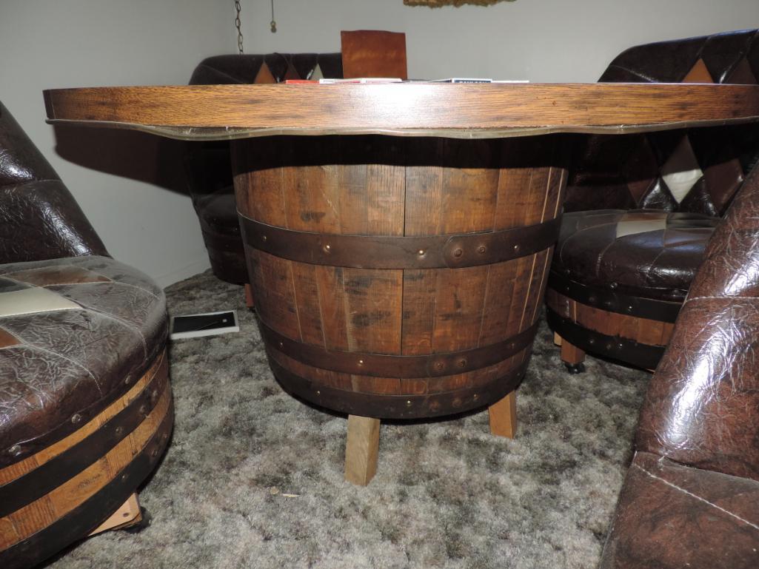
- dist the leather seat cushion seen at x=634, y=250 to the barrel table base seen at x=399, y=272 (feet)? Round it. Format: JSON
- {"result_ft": 2}
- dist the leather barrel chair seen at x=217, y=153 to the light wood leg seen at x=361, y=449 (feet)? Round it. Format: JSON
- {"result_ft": 4}
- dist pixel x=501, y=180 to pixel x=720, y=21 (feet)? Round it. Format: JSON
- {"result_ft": 4}
